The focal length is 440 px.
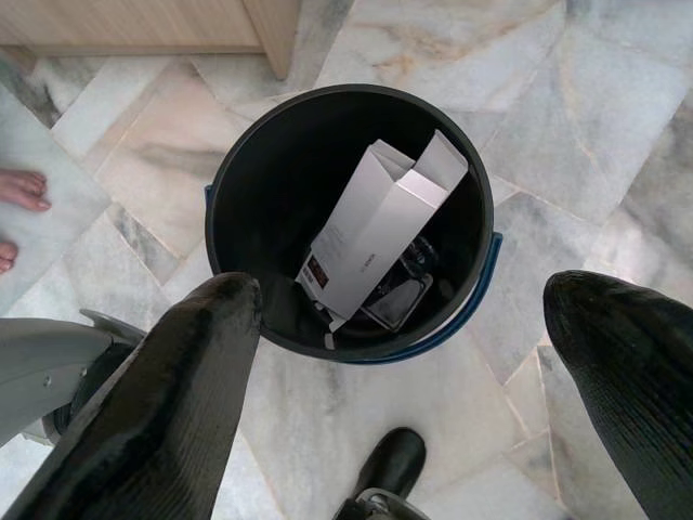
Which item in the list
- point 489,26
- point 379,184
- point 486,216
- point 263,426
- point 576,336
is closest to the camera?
point 576,336

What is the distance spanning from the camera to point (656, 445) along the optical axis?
67 mm

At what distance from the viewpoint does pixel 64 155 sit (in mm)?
860

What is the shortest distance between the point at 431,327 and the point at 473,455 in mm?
327

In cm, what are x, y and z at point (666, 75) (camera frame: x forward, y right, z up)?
(72.4, 53.7, 29.0)

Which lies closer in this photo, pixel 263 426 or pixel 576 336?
pixel 576 336

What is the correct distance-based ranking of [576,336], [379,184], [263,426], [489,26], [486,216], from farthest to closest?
[489,26], [263,426], [379,184], [486,216], [576,336]

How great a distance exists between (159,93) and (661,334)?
948mm

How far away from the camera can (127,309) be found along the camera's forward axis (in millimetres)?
762

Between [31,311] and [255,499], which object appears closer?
[255,499]

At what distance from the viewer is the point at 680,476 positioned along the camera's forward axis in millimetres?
63

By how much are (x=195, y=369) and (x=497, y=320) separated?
664 millimetres

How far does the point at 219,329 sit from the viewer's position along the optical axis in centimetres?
7.4

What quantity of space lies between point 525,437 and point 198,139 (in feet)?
2.442

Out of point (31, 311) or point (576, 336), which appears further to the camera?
point (31, 311)

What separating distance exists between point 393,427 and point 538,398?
21.8 cm

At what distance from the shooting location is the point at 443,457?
641 mm

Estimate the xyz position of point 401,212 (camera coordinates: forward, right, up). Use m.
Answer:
(0.499, 0.067, 0.044)

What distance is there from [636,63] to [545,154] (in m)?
0.223

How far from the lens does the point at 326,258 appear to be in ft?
2.062

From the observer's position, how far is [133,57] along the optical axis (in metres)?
0.890

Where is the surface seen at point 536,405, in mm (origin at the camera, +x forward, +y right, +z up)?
(639, 285, -226)

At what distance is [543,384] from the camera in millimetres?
643
